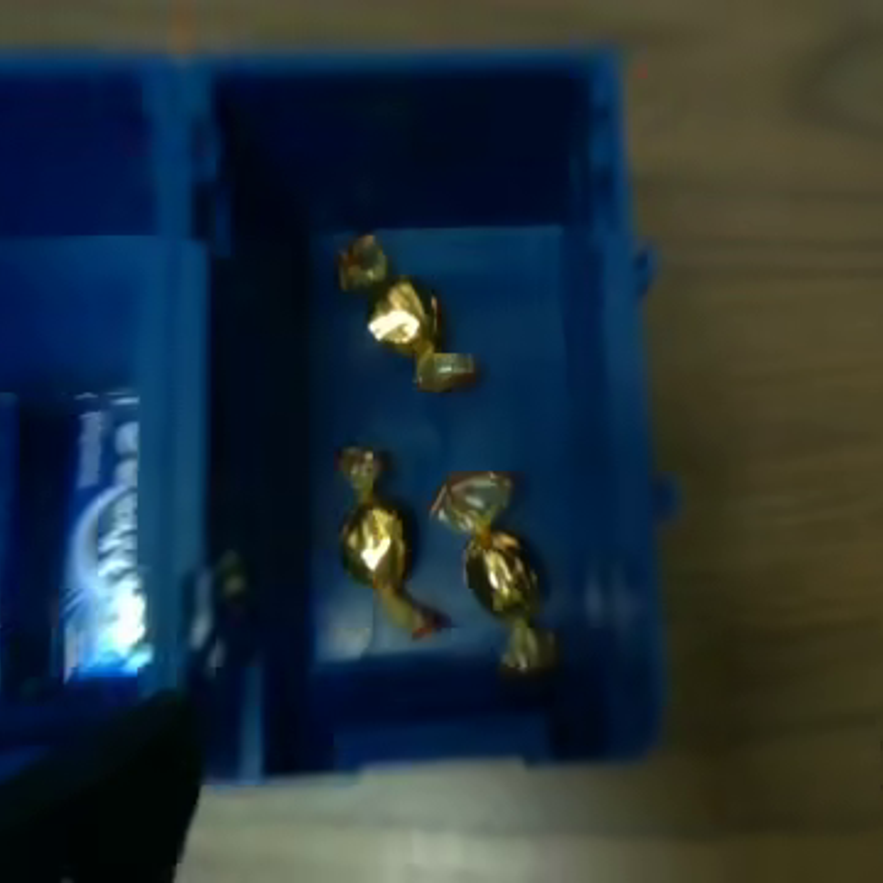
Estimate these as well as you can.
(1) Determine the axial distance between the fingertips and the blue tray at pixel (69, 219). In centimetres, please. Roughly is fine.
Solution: 16 cm
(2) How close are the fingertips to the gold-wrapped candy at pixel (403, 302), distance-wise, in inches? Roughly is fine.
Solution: 7 in
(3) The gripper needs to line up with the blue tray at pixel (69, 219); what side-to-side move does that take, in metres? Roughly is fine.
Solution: 0.15 m to the left
